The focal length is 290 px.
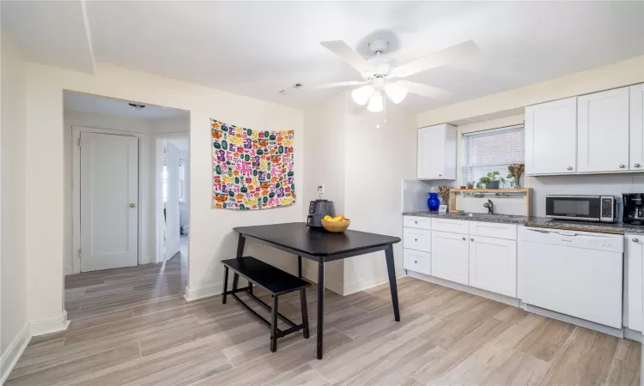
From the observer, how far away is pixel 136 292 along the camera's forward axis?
3.18 meters

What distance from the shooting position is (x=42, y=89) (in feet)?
7.47

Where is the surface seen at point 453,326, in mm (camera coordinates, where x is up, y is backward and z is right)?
(-1135, -2459, 1121)

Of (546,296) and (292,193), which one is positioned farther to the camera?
(292,193)

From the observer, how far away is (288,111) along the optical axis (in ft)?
12.1

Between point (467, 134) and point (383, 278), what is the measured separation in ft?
7.31

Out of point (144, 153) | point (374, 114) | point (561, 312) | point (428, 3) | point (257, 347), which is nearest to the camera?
point (428, 3)

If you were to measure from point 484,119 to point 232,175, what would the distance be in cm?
314

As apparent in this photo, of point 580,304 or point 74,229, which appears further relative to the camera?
point 74,229

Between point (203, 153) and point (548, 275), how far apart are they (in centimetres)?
351

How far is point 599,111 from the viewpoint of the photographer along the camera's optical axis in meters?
2.56

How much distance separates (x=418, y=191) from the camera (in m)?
4.05

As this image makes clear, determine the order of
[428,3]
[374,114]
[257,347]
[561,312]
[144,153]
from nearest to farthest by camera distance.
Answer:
[428,3] → [257,347] → [561,312] → [374,114] → [144,153]

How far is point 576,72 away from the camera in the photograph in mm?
2656

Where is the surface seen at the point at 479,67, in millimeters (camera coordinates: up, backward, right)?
(1110, -2553, 1391)

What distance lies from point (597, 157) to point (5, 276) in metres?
4.64

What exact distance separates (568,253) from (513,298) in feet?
2.34

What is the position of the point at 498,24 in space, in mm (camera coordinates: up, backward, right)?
(1114, -1910, 1165)

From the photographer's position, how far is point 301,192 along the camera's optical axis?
150 inches

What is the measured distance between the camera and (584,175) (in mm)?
2906

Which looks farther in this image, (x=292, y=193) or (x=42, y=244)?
(x=292, y=193)

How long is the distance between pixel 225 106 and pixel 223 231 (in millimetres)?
1381

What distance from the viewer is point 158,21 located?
1.88 m
